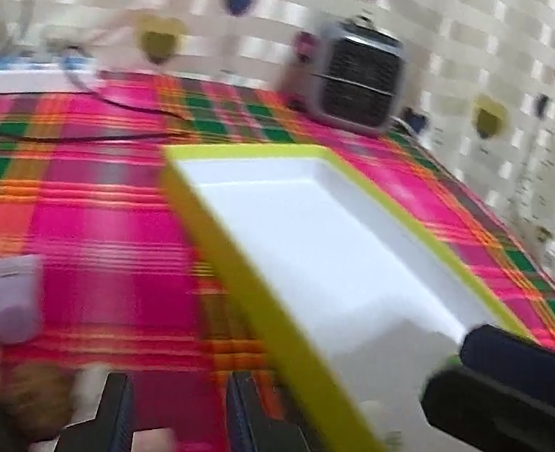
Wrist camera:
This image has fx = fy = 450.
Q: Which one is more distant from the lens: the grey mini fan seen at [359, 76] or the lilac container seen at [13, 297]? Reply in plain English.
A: The grey mini fan, it's more distant.
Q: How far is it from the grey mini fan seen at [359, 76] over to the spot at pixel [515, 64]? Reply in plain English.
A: Roughly 32.8 centimeters in a straight line.
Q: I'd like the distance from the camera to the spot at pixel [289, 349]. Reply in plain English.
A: I'd estimate 20.3 centimeters.
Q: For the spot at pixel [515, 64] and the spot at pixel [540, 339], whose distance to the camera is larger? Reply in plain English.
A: The spot at pixel [515, 64] lies farther out.
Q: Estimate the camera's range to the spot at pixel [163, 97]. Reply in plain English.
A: Estimated at 50.6 centimeters.
